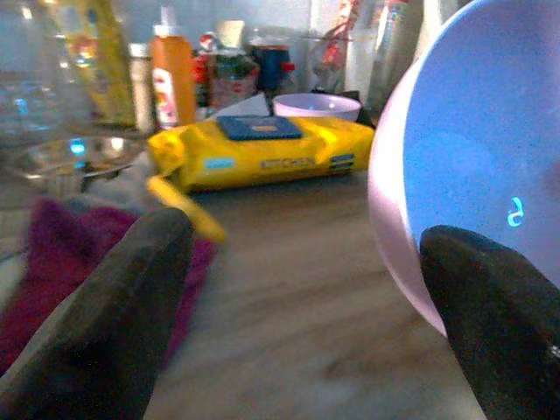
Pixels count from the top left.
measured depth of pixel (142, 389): 69 millimetres
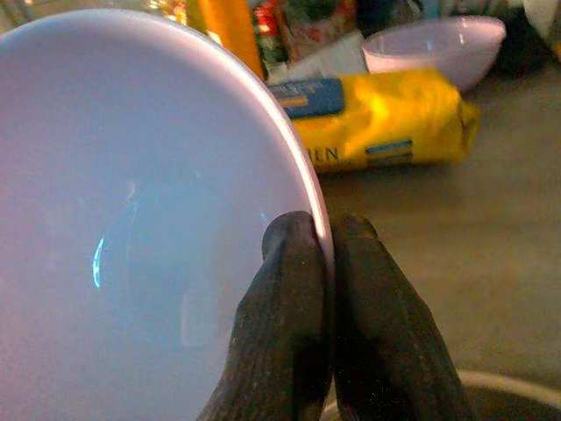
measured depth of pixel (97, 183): 135 millimetres
